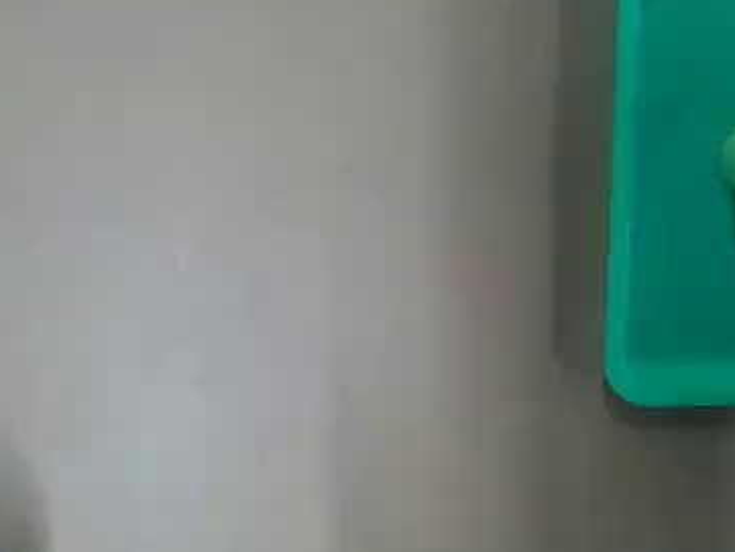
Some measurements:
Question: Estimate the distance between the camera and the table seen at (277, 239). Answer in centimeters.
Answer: 58.0

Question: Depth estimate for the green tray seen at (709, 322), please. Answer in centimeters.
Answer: 59.9

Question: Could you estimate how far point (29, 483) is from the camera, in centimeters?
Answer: 60.0

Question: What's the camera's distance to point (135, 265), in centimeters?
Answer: 57.9

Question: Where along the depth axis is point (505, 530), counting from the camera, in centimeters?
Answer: 61.9

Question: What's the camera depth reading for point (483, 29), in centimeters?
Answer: 56.5

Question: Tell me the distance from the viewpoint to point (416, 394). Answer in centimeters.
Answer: 60.1

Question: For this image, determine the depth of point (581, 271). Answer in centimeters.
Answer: 59.2

